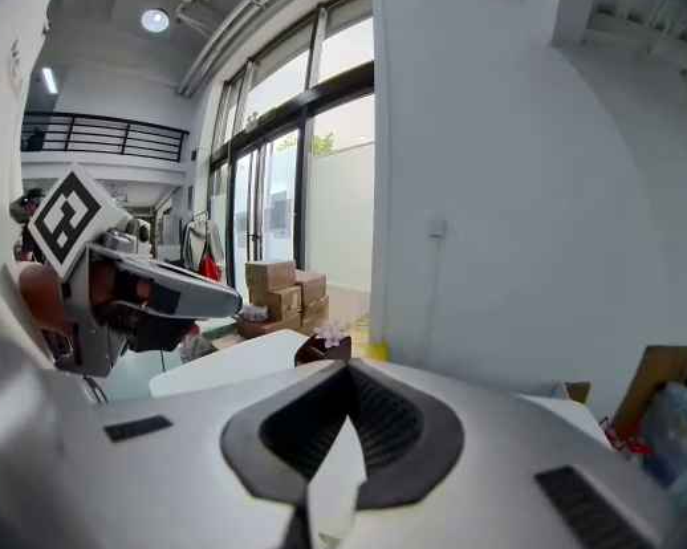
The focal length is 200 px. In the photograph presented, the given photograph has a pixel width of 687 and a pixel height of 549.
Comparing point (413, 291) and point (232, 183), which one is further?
point (232, 183)

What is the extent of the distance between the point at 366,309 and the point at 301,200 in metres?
1.185

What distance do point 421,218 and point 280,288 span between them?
3.061ft

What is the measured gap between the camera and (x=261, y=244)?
234.4 centimetres

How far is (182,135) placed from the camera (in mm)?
3368

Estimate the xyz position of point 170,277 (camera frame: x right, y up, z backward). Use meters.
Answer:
(-0.133, -0.005, -0.127)

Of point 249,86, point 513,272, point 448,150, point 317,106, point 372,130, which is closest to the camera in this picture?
point 513,272

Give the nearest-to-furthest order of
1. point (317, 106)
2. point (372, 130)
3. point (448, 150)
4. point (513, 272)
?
1. point (513, 272)
2. point (448, 150)
3. point (372, 130)
4. point (317, 106)

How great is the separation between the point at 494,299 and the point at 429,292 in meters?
0.333

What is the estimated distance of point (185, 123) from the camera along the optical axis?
3.327m

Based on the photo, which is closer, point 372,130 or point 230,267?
point 372,130

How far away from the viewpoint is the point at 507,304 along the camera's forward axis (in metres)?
0.809

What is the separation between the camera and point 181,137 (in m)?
3.356

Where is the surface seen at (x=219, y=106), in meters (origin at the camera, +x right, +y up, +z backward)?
(-2.591, 3.421, -2.944)

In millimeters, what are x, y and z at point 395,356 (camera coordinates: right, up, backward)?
(324, -511, -1189)

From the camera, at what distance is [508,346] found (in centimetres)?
81.7

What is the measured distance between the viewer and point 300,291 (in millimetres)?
1352

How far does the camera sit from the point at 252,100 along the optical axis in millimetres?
2357

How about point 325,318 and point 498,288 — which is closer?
point 498,288

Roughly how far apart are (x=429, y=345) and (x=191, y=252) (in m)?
2.993

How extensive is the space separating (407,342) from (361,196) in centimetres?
113.8

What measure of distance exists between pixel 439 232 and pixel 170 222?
5.116m

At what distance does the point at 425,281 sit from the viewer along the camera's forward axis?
1.040m
